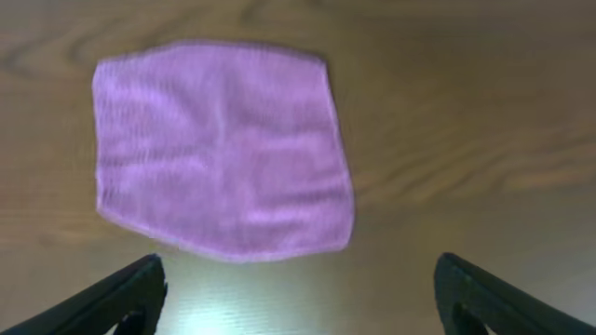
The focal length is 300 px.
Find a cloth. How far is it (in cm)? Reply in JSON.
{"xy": [221, 150], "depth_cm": 37.2}
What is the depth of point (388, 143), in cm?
36.3
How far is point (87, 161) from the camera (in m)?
0.387
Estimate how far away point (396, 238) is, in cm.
35.3
